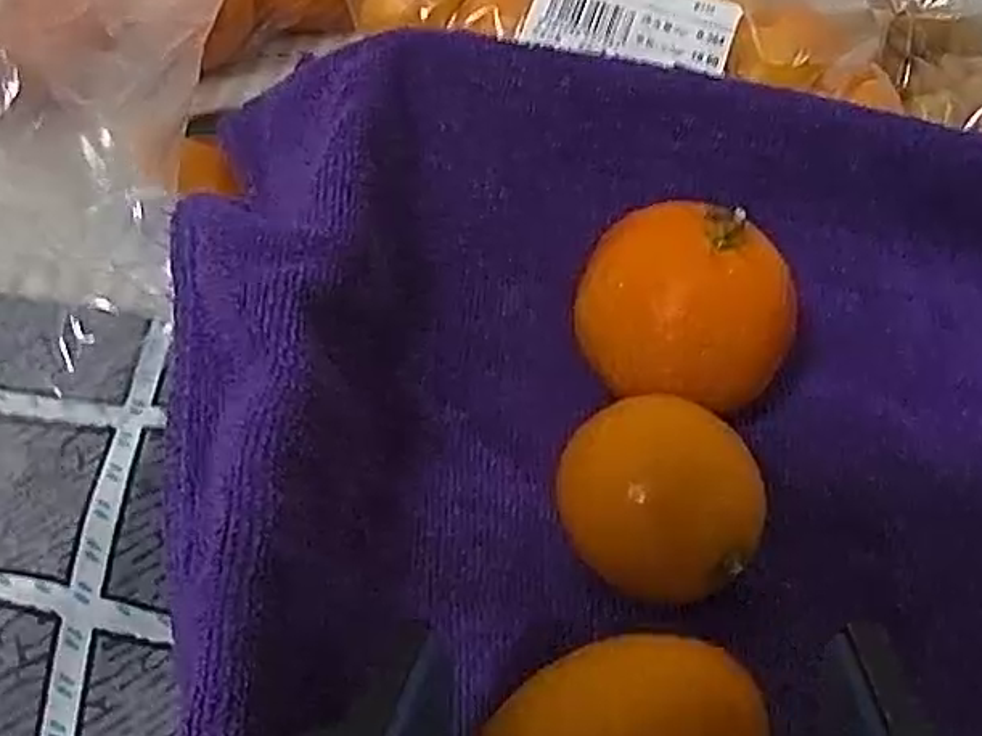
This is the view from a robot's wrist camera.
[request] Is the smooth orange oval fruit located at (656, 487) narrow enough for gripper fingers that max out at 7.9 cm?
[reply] Yes
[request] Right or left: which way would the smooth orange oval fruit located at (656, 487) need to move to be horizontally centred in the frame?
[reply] Left
